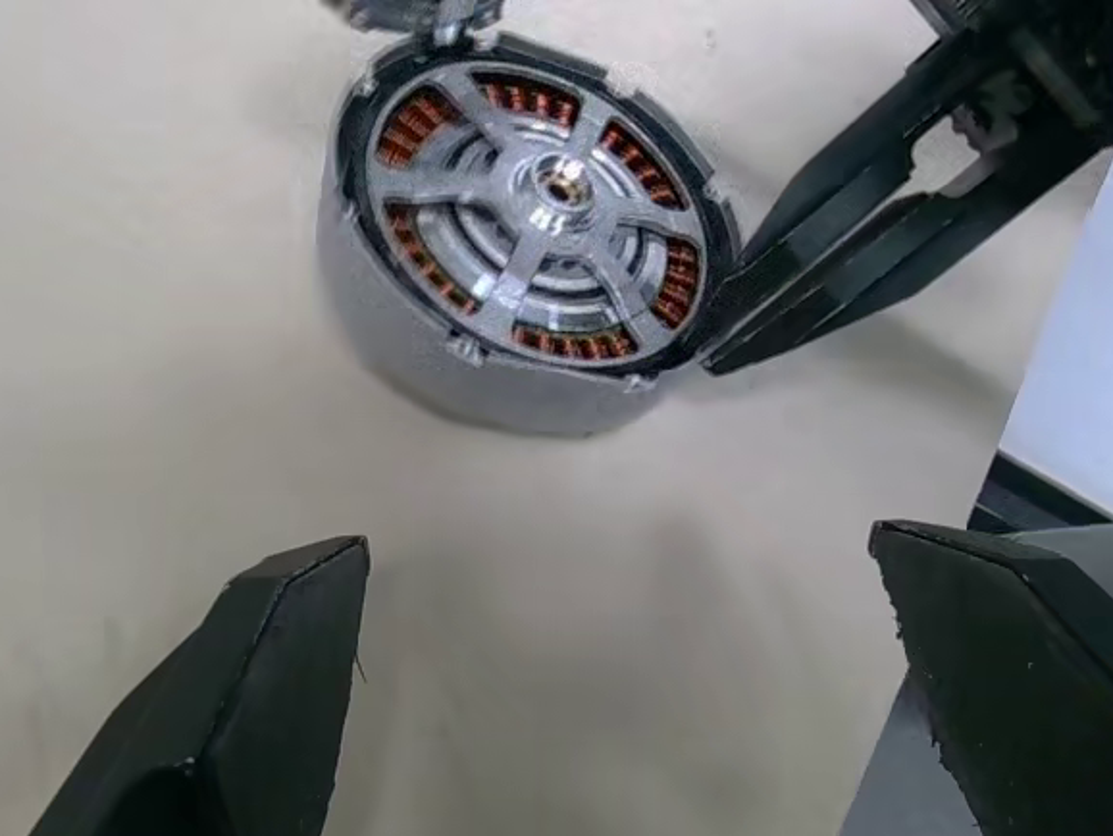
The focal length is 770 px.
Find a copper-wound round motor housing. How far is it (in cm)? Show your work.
Pixel: (528, 235)
Edge pixels: (329, 162), (703, 315)
Span in pixels = √((703 − 329)² + (315 − 162)²) = 404 px
Physical span ≈ 7.6 cm
Distance = focal length × physical span / span in pixels = 770 × 7.6 / 404 = 14.5 cm
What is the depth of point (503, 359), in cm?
13.3
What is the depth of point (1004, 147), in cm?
14.0
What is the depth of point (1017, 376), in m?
0.204
